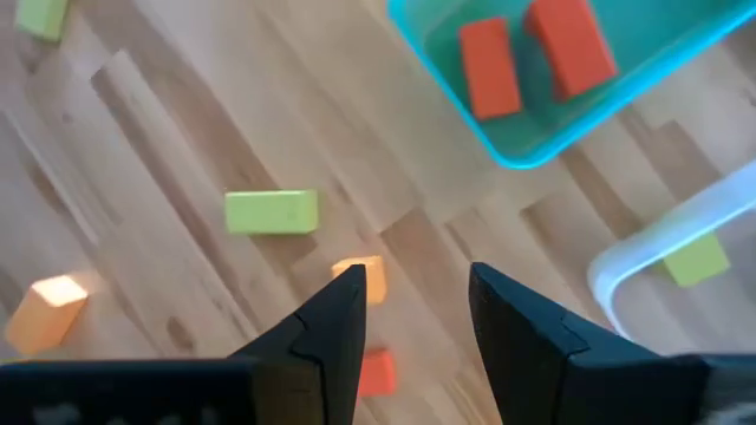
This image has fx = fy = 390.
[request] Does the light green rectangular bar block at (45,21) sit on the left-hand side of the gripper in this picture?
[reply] yes
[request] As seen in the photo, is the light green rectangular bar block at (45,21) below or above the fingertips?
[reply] In the photo, the light green rectangular bar block at (45,21) is above the fingertips.
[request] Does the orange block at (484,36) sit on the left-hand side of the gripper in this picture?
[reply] no
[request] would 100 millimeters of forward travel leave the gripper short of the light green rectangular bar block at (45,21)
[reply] yes
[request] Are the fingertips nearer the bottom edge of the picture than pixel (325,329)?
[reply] No.
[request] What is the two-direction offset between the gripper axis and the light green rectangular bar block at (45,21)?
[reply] Shift 292 millimeters to the left and 94 millimeters up.
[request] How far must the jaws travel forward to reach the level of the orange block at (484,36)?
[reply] 173 millimeters from the fingertips.
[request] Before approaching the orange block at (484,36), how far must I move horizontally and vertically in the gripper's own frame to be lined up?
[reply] The alignment correction needed for the orange block at (484,36) in the gripper's own frame is 52 millimeters to the right and 77 millimeters up.
